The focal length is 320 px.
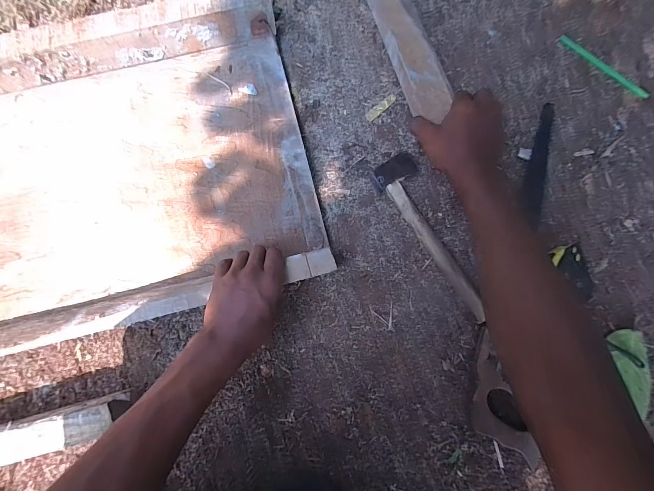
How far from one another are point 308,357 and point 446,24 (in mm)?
574

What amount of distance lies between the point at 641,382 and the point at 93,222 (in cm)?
80.5

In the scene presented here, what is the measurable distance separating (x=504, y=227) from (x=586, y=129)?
346 millimetres

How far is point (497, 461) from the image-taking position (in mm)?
447

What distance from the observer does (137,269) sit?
45.0 cm

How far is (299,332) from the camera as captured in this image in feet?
1.504

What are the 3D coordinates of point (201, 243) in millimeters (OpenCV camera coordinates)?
(-177, -3, 456)

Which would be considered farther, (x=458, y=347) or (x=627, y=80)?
(x=627, y=80)

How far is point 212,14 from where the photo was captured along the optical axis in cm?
44.4

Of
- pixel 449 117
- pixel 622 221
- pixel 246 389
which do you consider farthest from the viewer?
pixel 622 221

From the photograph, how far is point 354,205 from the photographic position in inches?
19.30

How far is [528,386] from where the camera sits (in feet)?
0.876

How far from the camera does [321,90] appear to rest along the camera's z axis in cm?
51.1

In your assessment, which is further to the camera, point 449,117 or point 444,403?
point 444,403

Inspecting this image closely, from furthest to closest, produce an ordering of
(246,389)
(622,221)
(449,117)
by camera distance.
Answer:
(622,221)
(246,389)
(449,117)

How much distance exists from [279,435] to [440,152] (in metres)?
0.426

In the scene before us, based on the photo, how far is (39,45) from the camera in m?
0.429

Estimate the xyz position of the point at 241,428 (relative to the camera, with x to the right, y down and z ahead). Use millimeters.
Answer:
(-117, 251, 443)

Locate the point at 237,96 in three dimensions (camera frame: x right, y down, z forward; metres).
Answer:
(-0.134, -0.223, 0.486)

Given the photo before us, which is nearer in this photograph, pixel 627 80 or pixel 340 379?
pixel 340 379

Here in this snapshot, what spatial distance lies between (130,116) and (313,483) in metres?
0.578

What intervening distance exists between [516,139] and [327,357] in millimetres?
445

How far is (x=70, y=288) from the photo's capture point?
17.41 inches
